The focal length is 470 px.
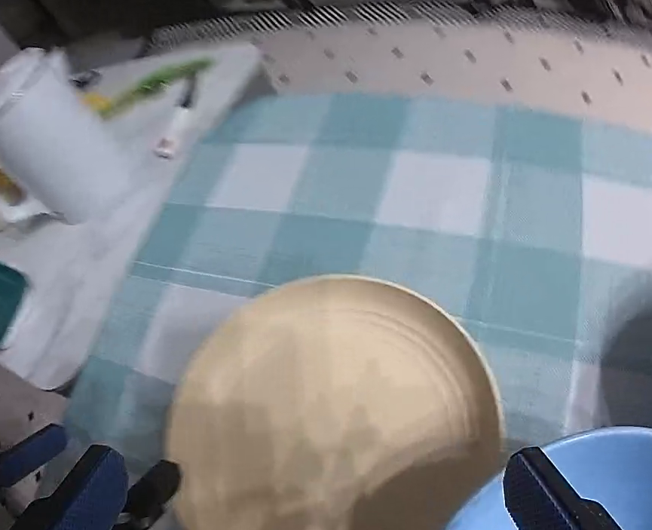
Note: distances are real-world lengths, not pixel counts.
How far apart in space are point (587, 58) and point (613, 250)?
0.999 meters

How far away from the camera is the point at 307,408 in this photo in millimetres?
277

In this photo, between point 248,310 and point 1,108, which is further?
point 1,108

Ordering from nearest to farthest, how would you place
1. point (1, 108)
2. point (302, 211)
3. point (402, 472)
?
point (402, 472)
point (302, 211)
point (1, 108)

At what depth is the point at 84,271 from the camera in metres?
0.529

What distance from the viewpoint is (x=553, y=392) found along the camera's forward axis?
245mm

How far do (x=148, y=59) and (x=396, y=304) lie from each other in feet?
2.463

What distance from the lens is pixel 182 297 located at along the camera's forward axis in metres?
0.352

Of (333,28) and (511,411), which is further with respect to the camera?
(333,28)

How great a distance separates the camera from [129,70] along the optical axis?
77.9 cm

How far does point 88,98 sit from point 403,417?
806 mm

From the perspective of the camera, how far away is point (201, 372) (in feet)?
0.936

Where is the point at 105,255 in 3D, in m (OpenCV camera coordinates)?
(-0.272, -0.017, 0.530)

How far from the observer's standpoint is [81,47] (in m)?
1.890

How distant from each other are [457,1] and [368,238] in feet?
4.079

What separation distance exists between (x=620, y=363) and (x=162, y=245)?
1.194 feet

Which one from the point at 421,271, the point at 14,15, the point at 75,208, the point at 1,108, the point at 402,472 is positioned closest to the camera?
the point at 402,472

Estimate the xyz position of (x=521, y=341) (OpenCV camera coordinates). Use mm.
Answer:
(122, 45, 267)

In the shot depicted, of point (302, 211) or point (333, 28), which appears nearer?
point (302, 211)

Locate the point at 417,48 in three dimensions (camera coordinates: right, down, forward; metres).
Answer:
(0.243, -0.585, 1.135)

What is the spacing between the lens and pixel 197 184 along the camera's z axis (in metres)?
0.414

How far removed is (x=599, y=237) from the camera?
0.286m

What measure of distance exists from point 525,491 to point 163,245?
35.7 cm
